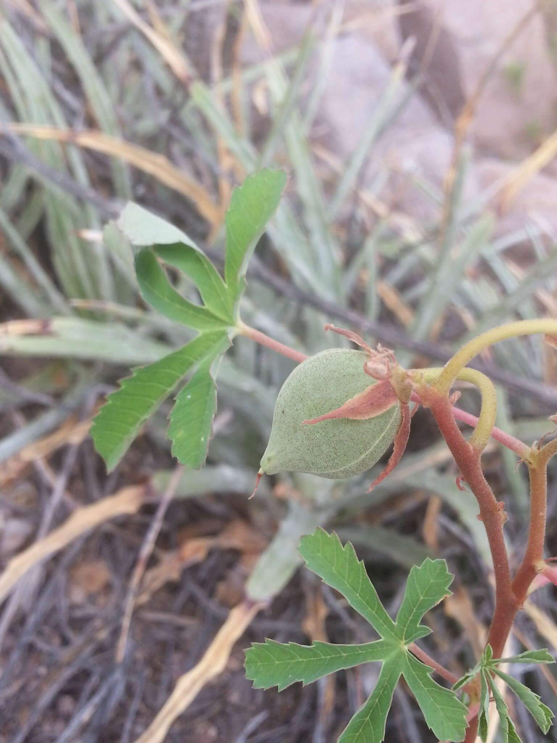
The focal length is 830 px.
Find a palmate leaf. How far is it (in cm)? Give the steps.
Pixel: (189, 315)
Edges: (114, 467), (250, 177)
Size in the image = √((250 - 114)² + (467 - 177)²) = 320 px
Physical size ≈ 7.0 cm
Distance from the camera = focal length × physical size / size in the image = 830 × 7.0 / 320 = 18.2 cm
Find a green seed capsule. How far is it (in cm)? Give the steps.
Pixel: (330, 435)
Edges: (303, 470), (359, 351)
Size in the image = √((359 - 303)² + (470 - 351)²) = 132 px
Physical size ≈ 2.3 cm
Distance from the camera = focal length × physical size / size in the image = 830 × 2.3 / 132 = 14.5 cm
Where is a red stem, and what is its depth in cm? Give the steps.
Pixel: (486, 515)
Edges: (430, 388), (500, 655)
Size in the image = √((500 - 430)² + (655 - 388)²) = 276 px
Physical size ≈ 4.9 cm
Distance from the camera = focal length × physical size / size in the image = 830 × 4.9 / 276 = 14.7 cm
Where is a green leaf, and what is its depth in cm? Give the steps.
Pixel: (304, 661)
Edges: (246, 669), (388, 651)
Size in the image = √((388 - 246)² + (669 - 651)²) = 143 px
Physical size ≈ 2.8 cm
Distance from the camera = focal length × physical size / size in the image = 830 × 2.8 / 143 = 16.3 cm
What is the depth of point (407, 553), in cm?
32.0
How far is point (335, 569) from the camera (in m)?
0.165
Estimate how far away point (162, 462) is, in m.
0.390
